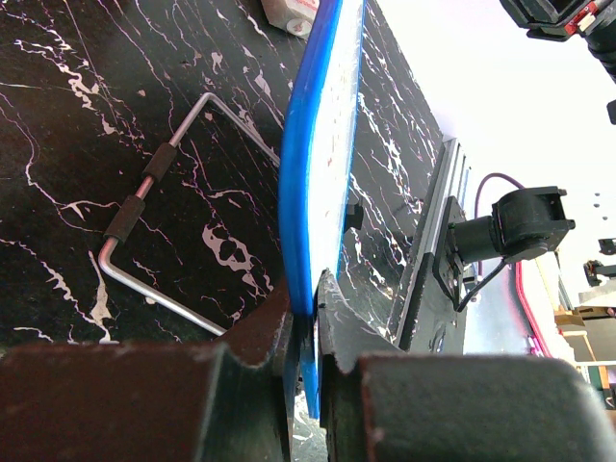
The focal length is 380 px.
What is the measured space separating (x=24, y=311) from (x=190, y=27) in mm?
227

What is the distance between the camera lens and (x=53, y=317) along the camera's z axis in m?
0.166

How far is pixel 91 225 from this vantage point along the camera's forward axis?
189 mm

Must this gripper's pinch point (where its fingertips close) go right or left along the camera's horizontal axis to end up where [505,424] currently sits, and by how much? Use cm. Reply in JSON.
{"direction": "right", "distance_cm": 1.8}

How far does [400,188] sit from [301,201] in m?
0.442

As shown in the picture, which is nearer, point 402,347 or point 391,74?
point 402,347

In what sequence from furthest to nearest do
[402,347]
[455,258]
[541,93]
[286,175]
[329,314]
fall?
1. [541,93]
2. [455,258]
3. [402,347]
4. [329,314]
5. [286,175]

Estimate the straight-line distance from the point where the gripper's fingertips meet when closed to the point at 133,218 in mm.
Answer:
112

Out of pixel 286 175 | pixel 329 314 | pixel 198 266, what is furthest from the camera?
pixel 198 266

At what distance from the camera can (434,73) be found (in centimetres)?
71.8

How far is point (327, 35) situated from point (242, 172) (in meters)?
0.203

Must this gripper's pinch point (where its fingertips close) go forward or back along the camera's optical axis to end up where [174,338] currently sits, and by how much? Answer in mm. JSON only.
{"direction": "forward", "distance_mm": 56}

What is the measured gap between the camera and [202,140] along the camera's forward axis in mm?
260

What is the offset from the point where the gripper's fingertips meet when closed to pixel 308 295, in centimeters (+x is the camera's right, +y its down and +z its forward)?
(0.2, -0.3, -4.9)

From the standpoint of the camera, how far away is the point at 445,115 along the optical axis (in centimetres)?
75.9

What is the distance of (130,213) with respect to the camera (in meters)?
0.202

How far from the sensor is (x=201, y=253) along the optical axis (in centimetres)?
23.4

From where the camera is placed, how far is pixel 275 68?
350mm

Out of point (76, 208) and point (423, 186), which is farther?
point (423, 186)

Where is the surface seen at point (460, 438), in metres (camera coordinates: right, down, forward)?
(0.012, 0.016, 0.029)

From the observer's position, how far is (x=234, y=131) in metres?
0.286

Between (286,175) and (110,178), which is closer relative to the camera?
(286,175)

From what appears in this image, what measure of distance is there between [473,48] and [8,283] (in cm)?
75.4

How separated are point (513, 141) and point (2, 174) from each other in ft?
2.679

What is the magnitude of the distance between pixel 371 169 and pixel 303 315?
360 mm

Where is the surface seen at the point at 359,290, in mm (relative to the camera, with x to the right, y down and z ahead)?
(48, 53, 357)

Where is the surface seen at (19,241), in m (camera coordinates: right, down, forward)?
(-0.128, 0.003, 0.164)
